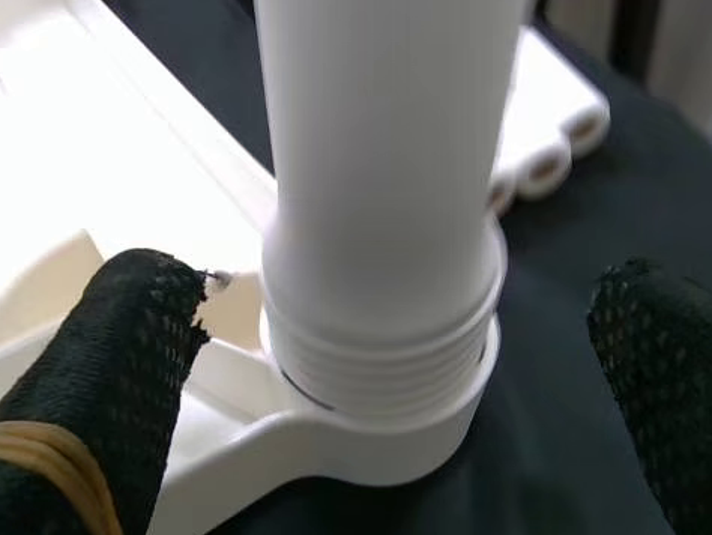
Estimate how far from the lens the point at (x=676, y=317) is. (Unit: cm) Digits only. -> 7.9
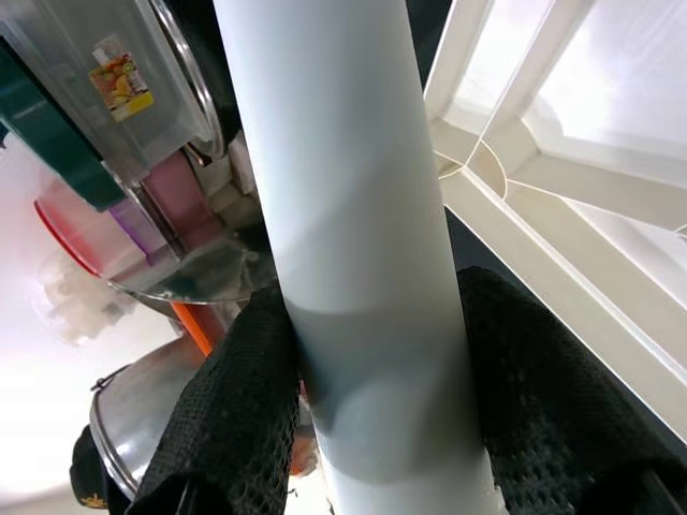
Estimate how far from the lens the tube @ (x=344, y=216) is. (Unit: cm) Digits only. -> 7.0
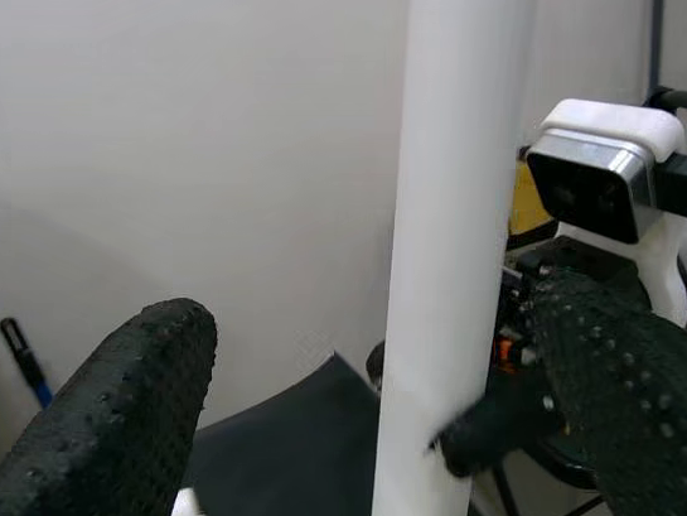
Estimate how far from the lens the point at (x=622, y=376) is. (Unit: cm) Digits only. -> 7.1
